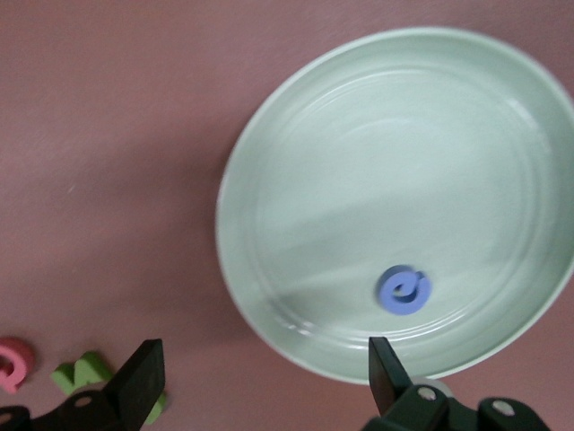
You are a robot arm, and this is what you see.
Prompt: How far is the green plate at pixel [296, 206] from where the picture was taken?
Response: 0.20 metres.

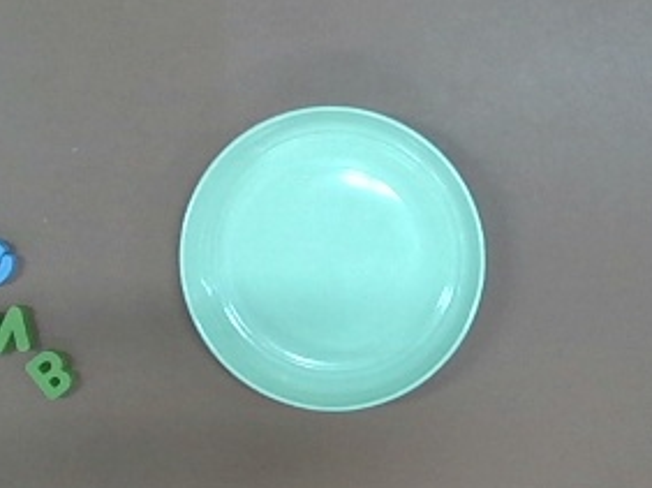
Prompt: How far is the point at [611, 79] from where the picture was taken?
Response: 0.58 metres.

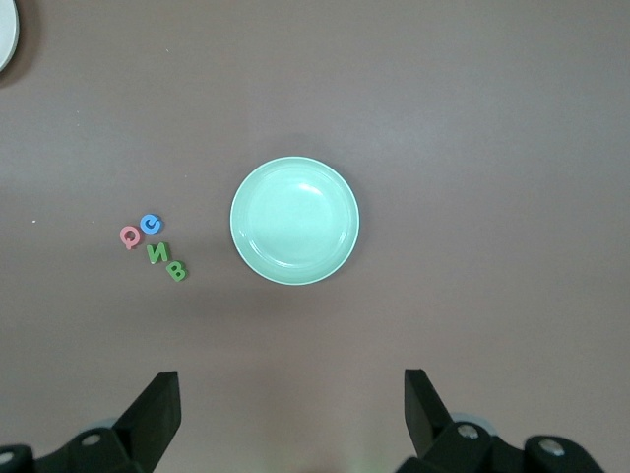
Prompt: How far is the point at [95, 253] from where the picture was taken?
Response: 0.63 metres.

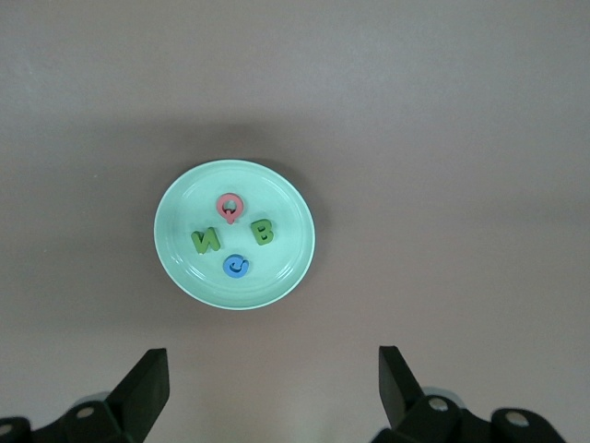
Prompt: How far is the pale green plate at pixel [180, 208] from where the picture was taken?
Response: 0.44 metres.

